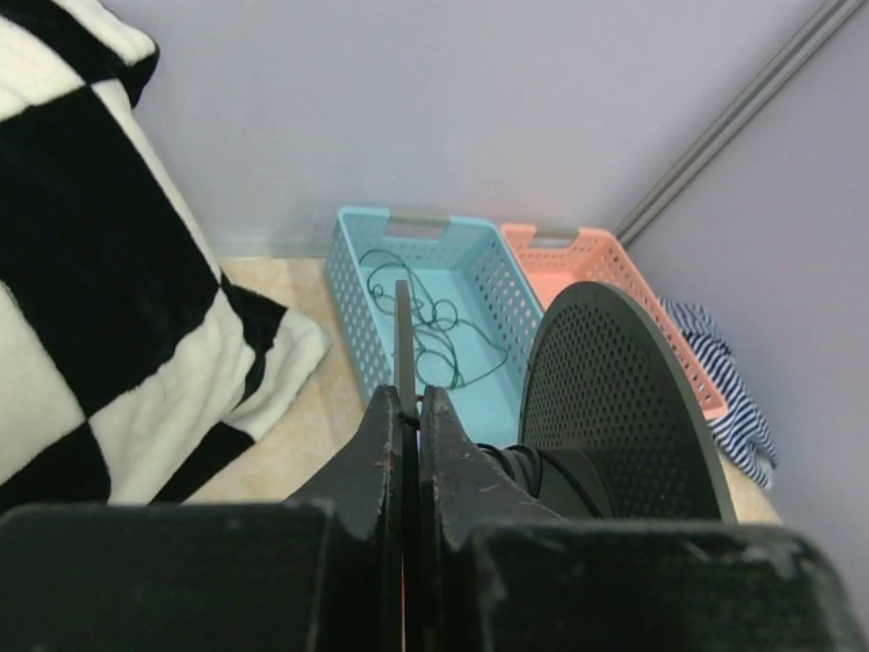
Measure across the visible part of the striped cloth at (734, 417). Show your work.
Actual size ~ 28.3 cm
Edges: (678, 303), (769, 487)
Apparent size = sqrt((769 - 678)**2 + (487 - 303)**2) = 205 px
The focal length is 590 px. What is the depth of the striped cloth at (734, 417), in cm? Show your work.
Distance = focal length * actual size / apparent size = 590 * 28.3 / 205 = 81.4 cm
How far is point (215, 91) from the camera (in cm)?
51.0
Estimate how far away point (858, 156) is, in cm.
70.9
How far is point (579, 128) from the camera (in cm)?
73.3
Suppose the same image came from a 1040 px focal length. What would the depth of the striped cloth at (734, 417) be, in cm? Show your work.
Distance = focal length * actual size / apparent size = 1040 * 28.3 / 205 = 143.6 cm
